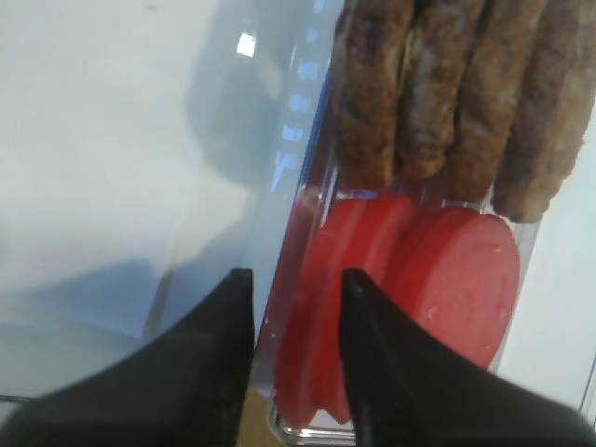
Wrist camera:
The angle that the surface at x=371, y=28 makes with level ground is 14 degrees.
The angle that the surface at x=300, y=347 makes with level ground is 48 degrees.
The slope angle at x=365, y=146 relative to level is 45 degrees.
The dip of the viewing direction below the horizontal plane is 72 degrees.
